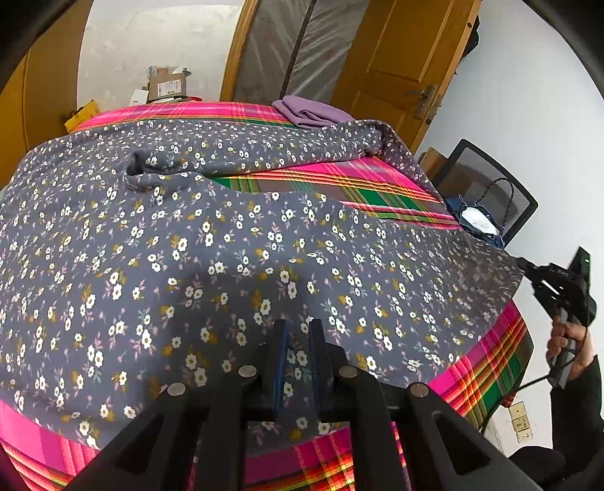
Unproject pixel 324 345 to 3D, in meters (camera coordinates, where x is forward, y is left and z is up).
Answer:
(0.096, -0.011, -0.035)

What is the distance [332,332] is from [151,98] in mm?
1343

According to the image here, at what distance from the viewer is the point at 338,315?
0.492 ft

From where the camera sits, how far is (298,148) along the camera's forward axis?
0.285 m

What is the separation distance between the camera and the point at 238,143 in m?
0.252

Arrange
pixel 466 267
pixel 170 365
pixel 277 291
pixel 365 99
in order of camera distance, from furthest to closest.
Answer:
1. pixel 365 99
2. pixel 466 267
3. pixel 277 291
4. pixel 170 365

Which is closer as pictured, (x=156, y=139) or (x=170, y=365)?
(x=170, y=365)

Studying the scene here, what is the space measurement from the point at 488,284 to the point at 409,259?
0.152m

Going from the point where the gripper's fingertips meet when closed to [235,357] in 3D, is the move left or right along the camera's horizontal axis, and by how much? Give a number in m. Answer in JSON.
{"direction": "left", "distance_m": 0.034}

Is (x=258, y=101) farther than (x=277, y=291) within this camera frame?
Yes

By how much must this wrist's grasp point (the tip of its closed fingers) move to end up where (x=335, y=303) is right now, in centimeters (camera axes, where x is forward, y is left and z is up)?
(2.5, -2.4, 0.9)

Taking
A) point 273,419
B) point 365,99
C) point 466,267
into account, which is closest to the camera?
point 273,419

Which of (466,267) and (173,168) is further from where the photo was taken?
(466,267)

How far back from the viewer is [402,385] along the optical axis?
4.76 inches

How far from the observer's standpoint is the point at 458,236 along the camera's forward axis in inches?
11.76

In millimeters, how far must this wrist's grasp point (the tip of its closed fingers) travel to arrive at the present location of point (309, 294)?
28

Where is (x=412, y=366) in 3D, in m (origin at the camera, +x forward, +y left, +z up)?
(0.133, -0.077, -0.069)

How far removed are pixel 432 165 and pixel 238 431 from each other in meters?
1.271

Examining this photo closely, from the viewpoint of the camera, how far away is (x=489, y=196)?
2.114 feet

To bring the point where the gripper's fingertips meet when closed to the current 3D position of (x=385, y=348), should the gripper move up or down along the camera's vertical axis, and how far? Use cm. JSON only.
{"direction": "down", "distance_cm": 2.1}

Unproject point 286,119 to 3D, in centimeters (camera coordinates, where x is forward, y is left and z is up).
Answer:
(47.4, 3.2, 34.7)

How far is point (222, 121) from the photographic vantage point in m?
0.372

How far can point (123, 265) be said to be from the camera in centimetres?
12.3

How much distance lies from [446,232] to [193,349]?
0.325 metres

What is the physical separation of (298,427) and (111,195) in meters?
0.238

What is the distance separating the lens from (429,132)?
3.181 feet

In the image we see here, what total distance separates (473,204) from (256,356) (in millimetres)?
949
